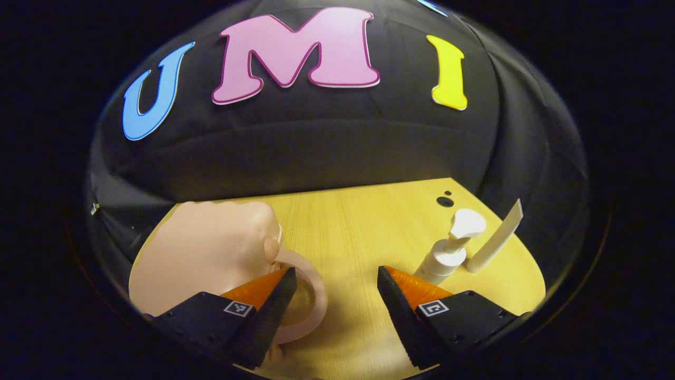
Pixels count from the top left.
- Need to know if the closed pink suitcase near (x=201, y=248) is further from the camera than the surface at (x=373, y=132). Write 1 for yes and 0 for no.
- 0
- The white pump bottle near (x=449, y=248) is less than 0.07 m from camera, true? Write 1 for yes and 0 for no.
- 0
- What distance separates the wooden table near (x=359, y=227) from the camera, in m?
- ~0.356 m
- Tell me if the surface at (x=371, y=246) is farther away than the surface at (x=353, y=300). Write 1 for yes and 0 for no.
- 1
